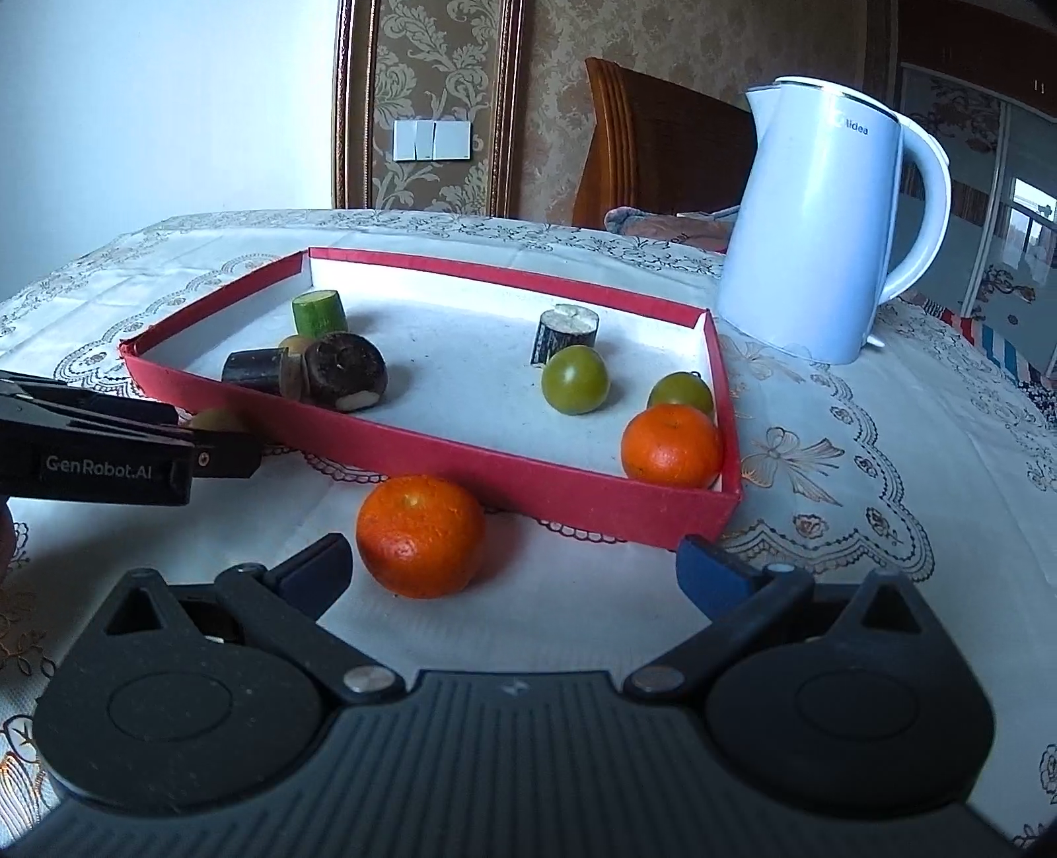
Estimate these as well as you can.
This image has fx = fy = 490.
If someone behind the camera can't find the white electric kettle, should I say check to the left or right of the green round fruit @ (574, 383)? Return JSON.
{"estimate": "right"}
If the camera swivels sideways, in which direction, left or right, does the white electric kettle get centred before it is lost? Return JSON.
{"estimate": "right"}
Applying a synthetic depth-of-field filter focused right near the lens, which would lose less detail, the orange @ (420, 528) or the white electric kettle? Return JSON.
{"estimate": "the orange"}
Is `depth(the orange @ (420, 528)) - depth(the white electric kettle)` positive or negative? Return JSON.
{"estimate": "negative"}
